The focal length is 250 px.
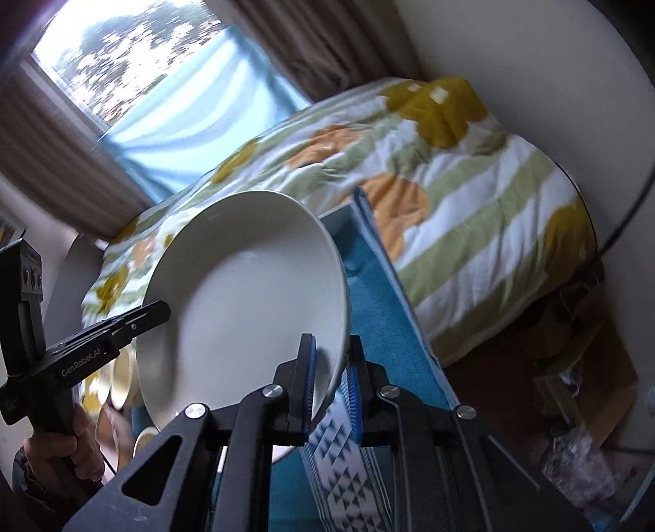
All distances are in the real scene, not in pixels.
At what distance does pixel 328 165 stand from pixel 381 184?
0.539 ft

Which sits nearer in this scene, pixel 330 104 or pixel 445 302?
pixel 445 302

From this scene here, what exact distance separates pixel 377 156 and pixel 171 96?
3.917 feet

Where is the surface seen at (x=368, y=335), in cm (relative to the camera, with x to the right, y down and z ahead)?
(3.8, 5.3, 23.2)

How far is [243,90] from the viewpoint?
1004mm

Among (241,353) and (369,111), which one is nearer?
(241,353)

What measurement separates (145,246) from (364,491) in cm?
134.6

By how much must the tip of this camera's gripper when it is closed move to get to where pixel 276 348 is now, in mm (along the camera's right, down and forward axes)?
(-31, 4, 12)

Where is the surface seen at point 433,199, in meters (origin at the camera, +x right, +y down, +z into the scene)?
(0.226, -0.171, 0.488)

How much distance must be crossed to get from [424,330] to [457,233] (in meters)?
0.190

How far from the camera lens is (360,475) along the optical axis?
17.3cm

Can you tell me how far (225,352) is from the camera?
0.158m

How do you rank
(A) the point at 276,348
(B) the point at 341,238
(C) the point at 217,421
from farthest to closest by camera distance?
(B) the point at 341,238
(A) the point at 276,348
(C) the point at 217,421

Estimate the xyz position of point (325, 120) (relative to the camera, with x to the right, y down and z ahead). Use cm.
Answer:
(-1.1, -57.8, 78.3)

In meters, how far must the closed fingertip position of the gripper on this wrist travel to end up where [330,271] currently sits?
0.041

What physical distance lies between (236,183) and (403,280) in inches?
29.69

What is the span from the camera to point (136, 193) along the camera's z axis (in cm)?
113.6

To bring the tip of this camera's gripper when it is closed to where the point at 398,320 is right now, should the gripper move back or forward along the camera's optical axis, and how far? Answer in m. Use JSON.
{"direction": "forward", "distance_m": 0.093}

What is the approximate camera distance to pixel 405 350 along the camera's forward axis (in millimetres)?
209

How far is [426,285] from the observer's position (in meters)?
0.411

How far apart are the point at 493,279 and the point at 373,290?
0.281 metres

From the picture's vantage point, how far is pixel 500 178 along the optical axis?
17.17 inches

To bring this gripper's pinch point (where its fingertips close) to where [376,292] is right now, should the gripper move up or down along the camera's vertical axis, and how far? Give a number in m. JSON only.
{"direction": "up", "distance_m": 0.024}

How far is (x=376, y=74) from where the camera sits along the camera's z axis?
3.013ft

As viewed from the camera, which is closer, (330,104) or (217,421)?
(217,421)

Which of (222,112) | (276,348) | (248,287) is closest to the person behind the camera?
(276,348)

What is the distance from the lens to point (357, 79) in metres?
0.924
